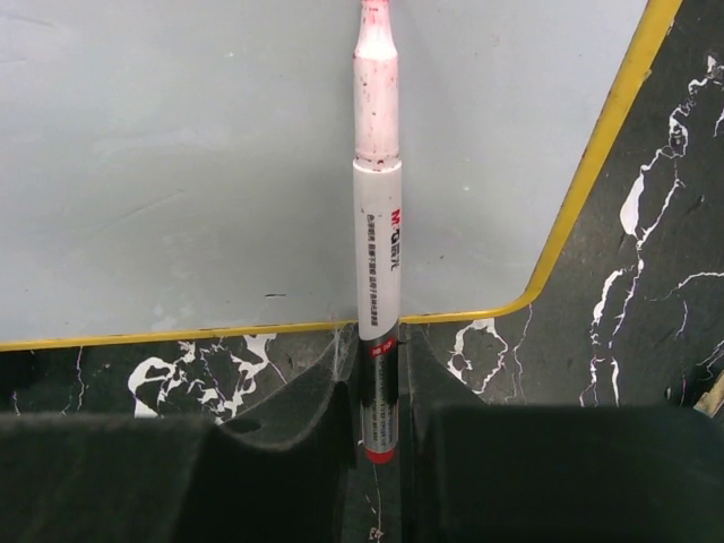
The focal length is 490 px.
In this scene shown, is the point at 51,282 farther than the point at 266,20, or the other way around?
the point at 51,282

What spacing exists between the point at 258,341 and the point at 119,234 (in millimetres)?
92

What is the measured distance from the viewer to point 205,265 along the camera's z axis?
15.7cm

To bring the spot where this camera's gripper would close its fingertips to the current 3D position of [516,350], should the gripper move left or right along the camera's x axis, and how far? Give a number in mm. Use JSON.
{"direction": "right", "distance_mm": 63}

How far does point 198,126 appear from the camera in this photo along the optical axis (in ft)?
0.36

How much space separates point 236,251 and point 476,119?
3.20 inches

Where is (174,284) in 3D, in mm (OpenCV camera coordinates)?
(-61, 4, 166)

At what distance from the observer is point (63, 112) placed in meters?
0.11

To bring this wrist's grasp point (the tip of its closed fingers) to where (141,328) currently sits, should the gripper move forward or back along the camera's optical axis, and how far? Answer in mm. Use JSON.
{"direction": "forward", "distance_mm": 43}

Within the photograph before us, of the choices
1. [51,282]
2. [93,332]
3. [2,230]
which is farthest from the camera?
[93,332]

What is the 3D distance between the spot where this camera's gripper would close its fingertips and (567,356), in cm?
10.9

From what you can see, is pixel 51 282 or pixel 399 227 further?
pixel 51 282

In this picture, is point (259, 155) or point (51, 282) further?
point (51, 282)

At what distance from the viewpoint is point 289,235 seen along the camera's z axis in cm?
14.4

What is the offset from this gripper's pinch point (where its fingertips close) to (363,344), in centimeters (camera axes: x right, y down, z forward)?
(-0.5, -0.1, -2.4)

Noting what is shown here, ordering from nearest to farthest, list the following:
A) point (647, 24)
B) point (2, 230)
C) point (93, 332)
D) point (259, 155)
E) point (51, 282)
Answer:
point (647, 24) → point (259, 155) → point (2, 230) → point (51, 282) → point (93, 332)

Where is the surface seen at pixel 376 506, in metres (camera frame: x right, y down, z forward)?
(0.007, 0.107, 0.223)

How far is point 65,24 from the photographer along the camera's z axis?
3.51 inches

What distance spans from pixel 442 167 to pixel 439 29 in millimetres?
36

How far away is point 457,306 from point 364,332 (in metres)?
0.07

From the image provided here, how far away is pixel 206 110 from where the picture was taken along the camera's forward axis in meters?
0.10

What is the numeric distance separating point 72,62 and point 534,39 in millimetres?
86

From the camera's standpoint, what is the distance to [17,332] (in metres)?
0.19

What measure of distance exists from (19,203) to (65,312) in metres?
0.06

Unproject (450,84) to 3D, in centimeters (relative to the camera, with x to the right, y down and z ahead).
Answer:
(1.8, -3.8, 9.8)

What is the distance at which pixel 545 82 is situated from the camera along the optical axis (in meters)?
0.10

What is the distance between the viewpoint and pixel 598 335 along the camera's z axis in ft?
0.69
